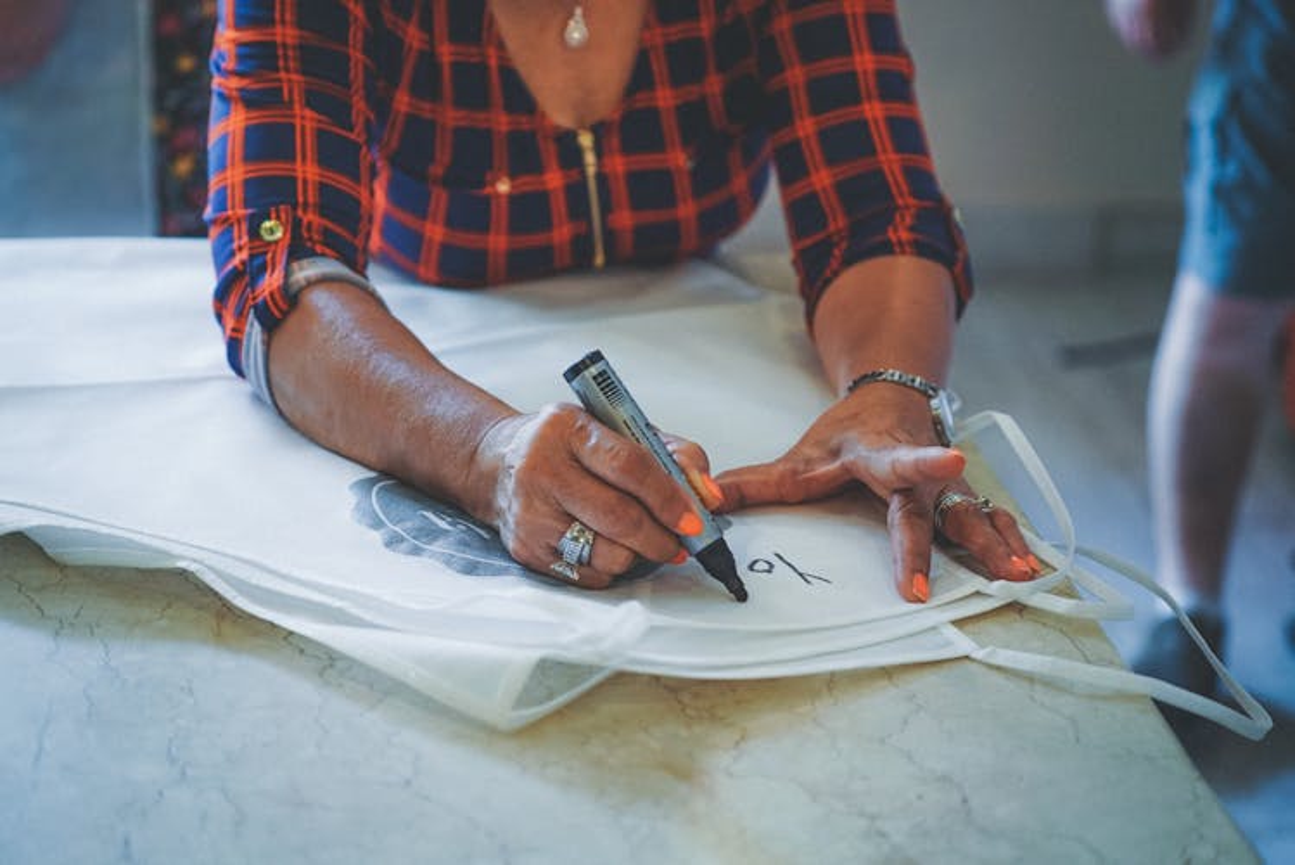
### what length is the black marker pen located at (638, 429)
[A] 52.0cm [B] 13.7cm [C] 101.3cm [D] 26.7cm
[B]

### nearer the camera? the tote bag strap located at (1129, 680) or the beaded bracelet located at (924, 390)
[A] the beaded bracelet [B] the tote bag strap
[B]

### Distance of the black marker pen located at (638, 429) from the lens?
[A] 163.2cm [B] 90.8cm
[B]

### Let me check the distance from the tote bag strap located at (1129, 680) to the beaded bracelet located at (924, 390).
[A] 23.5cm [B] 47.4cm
[A]

